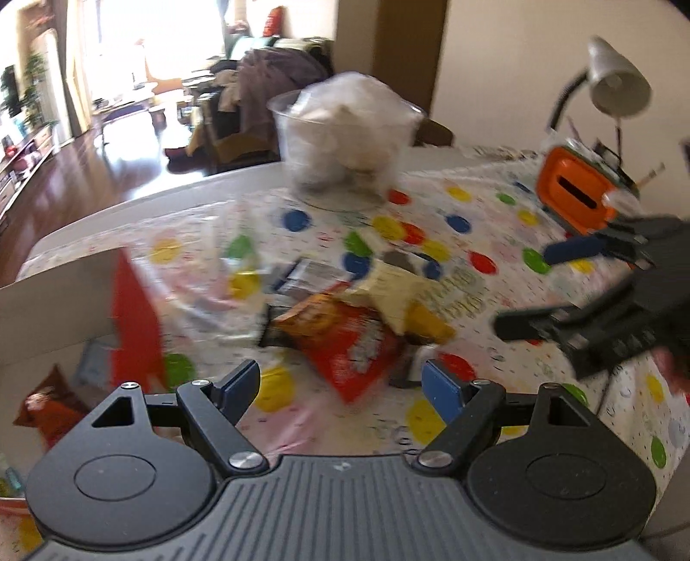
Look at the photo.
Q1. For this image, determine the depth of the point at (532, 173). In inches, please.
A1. 24.7 in

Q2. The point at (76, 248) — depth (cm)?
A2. 39.4 cm

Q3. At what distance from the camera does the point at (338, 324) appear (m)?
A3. 0.275 m

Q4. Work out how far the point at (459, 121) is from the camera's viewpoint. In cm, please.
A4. 105.0 cm

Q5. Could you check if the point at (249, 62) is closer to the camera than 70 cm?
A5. No

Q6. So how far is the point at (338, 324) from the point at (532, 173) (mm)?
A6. 645 mm

